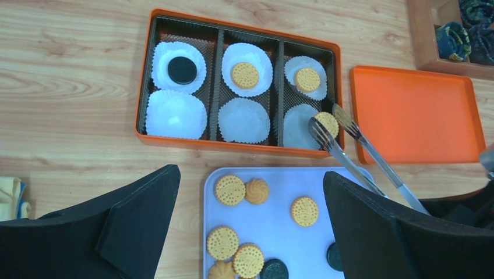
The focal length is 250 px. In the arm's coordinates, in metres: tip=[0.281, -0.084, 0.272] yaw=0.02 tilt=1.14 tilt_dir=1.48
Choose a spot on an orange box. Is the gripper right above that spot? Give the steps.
Orange box: at (173, 25)
Spot straight below the gripper: (211, 193)
Offset right in the picture ≈ -0.079 m
Offset up in the picture ≈ 0.256 m
Picture right, in the arm's axes = (cos(yaw), sin(yaw)) = (cos(0.02), sin(0.02)) = (1.000, 0.020)
Picture up, in the arm's axes = (-sin(yaw), cos(yaw)) = (-0.020, 1.000)
Move = offset right × picture right + offset up × picture up = -0.079 × (1.000, 0.020) + 0.256 × (-0.020, 1.000) = (-0.084, 0.254) m
Target = tip + move = (0.281, -0.084) + (-0.084, 0.254) = (0.197, 0.170) m
Length of the move = √((-0.084)² + 0.254²) = 0.268 m
Lined up (within 0.02 m)? 0.268 ≥ 0.02, so no
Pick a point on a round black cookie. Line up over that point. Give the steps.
Round black cookie: at (182, 69)
Spot straight below the gripper: (211, 193)
Offset right in the picture ≈ -0.059 m
Offset up in the picture ≈ 0.193 m
Picture right, in the arm's axes = (cos(yaw), sin(yaw)) = (cos(0.02), sin(0.02)) = (1.000, 0.020)
Picture up, in the arm's axes = (-sin(yaw), cos(yaw)) = (-0.020, 1.000)
Move = offset right × picture right + offset up × picture up = -0.059 × (1.000, 0.020) + 0.193 × (-0.020, 1.000) = (-0.063, 0.192) m
Target = tip + move = (0.281, -0.084) + (-0.063, 0.192) = (0.218, 0.108) m
Length of the move = √((-0.063)² + 0.192²) = 0.202 m
Lined up already (within 0.02 m)? 0.202 ≥ 0.02, so no
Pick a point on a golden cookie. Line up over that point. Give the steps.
Golden cookie: at (304, 209)
Spot straight below the gripper: (211, 193)
Offset right in the picture ≈ 0.154 m
Offset up in the picture ≈ -0.021 m
Picture right, in the arm's axes = (cos(yaw), sin(yaw)) = (cos(0.02), sin(0.02)) = (1.000, 0.020)
Picture up, in the arm's axes = (-sin(yaw), cos(yaw)) = (-0.020, 1.000)
Move = offset right × picture right + offset up × picture up = 0.154 × (1.000, 0.020) + (-0.021) × (-0.020, 1.000) = (0.154, -0.018) m
Target = tip + move = (0.281, -0.084) + (0.154, -0.018) = (0.435, -0.102) m
Length of the move = √(0.154² + (-0.018)²) = 0.155 m
Lined up already (within 0.02 m)? 0.155 ≥ 0.02, so no
